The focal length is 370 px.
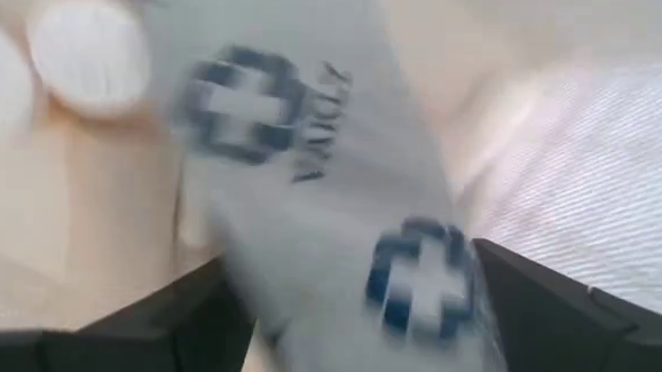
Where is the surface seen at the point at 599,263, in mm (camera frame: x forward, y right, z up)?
(217, 159, -46)

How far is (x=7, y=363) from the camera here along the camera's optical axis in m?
0.03

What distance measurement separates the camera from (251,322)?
87mm

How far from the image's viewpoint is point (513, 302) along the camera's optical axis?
0.09 meters

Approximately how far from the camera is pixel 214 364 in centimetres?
6.7

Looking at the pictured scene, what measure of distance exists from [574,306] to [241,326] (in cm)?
6.7

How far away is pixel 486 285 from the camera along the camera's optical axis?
0.320 feet

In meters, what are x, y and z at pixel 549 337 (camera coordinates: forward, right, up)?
(0.074, 0.044, -0.031)

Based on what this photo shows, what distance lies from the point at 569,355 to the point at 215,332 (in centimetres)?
6.6

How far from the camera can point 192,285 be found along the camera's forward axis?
0.07 meters

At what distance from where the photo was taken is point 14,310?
0.18 m

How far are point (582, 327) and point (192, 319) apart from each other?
6.8cm

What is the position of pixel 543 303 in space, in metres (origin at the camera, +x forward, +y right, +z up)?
(0.075, 0.044, -0.024)

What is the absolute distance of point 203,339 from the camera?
6.2 centimetres

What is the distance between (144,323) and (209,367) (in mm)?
16

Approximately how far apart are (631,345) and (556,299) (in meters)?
0.02

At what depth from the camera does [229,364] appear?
0.08 m
